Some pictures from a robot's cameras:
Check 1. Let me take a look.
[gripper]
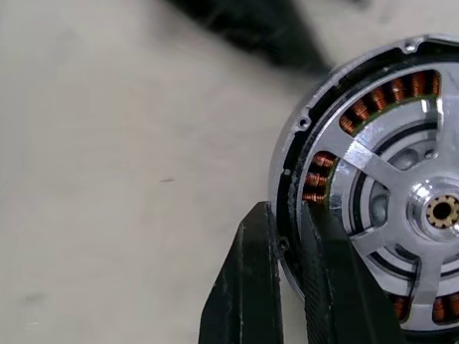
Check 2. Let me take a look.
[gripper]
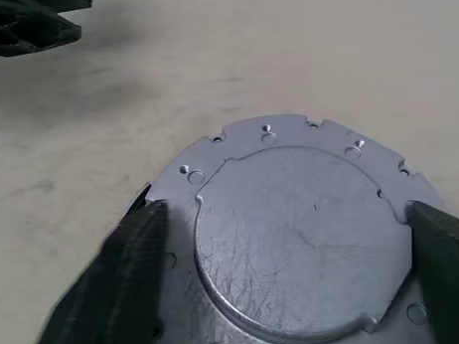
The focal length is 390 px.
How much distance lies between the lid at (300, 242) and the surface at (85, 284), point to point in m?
Around 0.050 m
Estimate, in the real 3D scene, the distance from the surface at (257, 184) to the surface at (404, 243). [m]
Around 0.040 m
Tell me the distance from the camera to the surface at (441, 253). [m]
Around 0.082 m
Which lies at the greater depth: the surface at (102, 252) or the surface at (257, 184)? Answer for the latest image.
The surface at (257, 184)
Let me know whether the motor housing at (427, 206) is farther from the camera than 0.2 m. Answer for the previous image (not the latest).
No
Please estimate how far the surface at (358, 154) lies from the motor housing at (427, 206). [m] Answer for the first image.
Around 0.020 m
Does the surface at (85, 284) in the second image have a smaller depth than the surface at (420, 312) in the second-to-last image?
Yes
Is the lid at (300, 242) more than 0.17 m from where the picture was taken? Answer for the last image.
No
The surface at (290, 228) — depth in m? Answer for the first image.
Around 0.095 m
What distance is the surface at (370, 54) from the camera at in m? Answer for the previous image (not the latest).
Around 0.089 m
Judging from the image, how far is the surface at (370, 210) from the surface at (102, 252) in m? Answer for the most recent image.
Around 0.065 m
